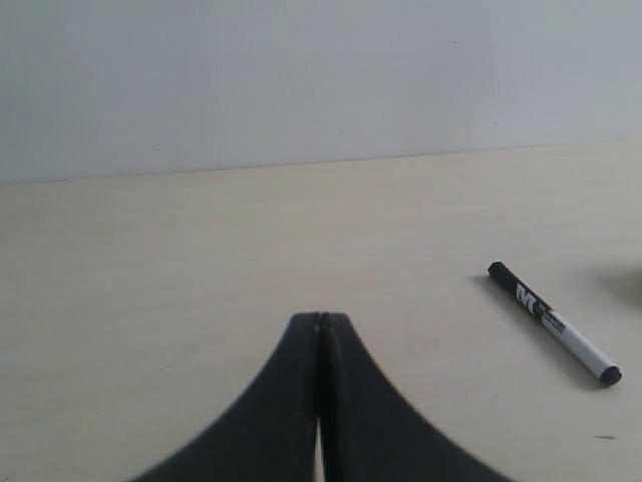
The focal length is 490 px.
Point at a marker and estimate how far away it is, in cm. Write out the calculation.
Pixel: (569, 336)
Endpoints: (492, 263), (617, 381)
Span in pixels = √((617 − 492)² + (381 − 263)²) = 172 px
Real span ≈ 14.3 cm
Distance = focal length × real span ÷ span in pixels = 490 × 14.3 ÷ 172 = 40.7 cm
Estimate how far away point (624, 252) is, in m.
0.505
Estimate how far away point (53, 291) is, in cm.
44.1
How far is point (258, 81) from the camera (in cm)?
63.6
